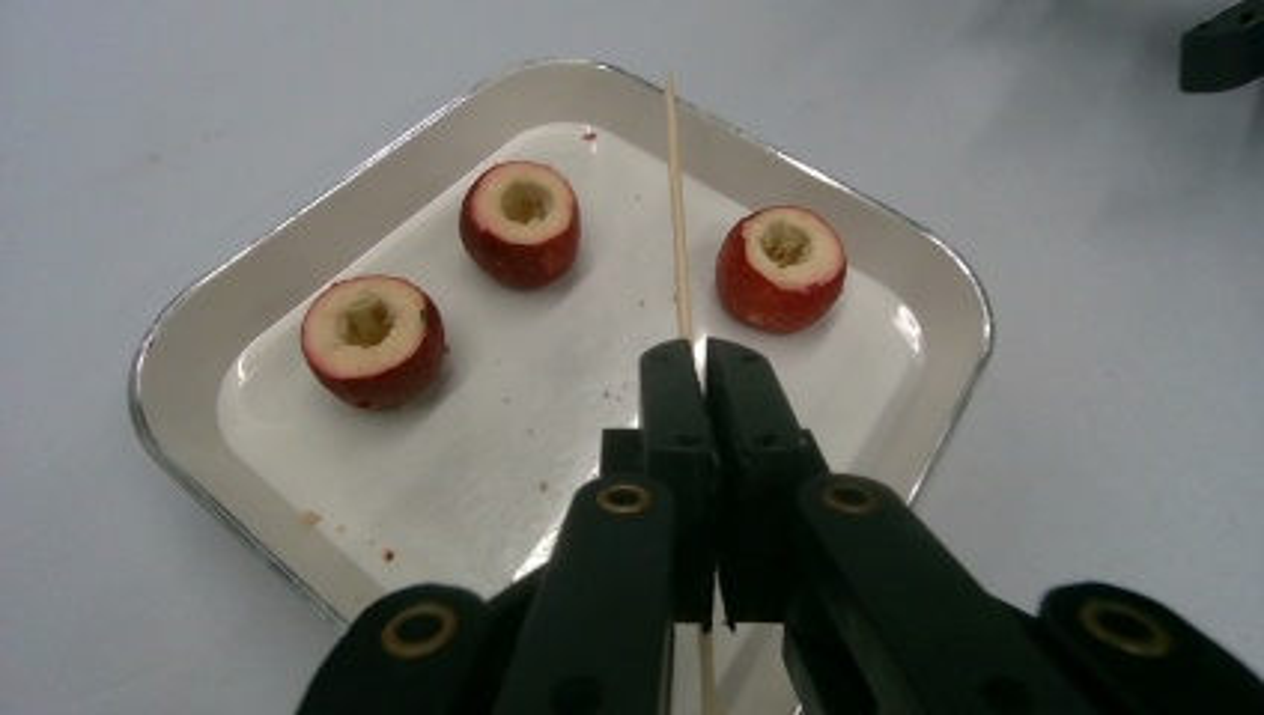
### What's the grasp width for the small cored slice at (x=374, y=347)? [cm]
3.0 centimetres.

### Camera distance of the tray at (x=380, y=501)? [cm]
13.6 centimetres.

